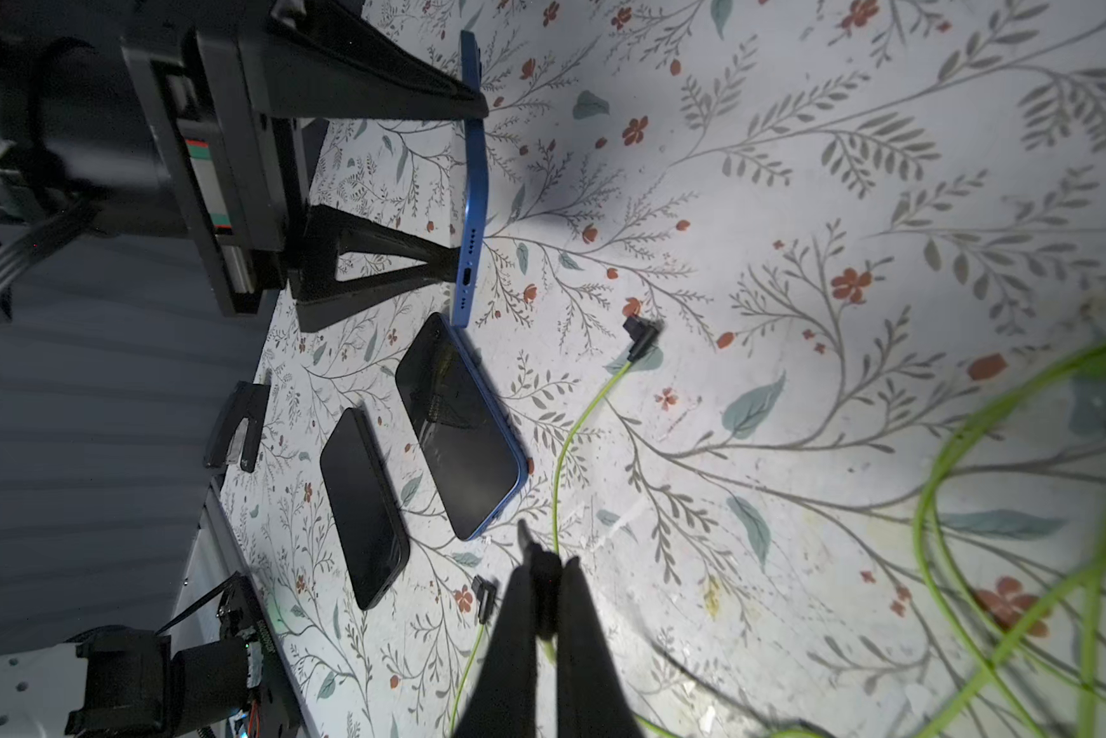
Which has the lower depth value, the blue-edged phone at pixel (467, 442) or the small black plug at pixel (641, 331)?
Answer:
small black plug
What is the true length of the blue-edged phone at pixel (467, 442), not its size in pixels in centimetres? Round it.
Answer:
14
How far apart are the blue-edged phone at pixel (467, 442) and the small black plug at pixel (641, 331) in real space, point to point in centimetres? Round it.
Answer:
13
